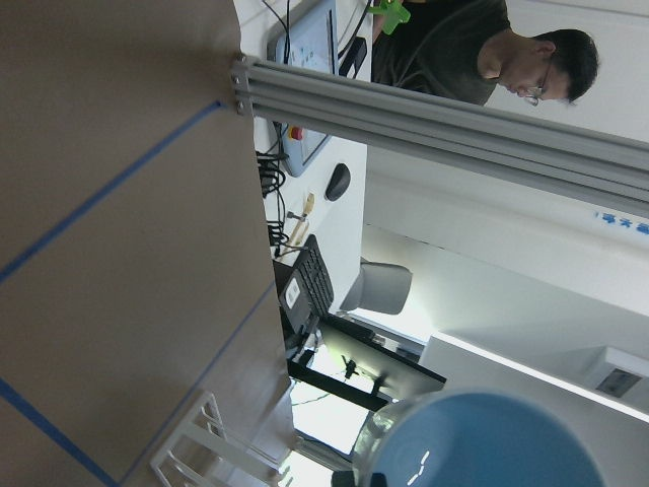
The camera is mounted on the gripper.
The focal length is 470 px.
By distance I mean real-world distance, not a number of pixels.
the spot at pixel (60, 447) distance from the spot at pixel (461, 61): 1.496 meters
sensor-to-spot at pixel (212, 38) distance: 0.496 meters
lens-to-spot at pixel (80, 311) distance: 0.453 meters
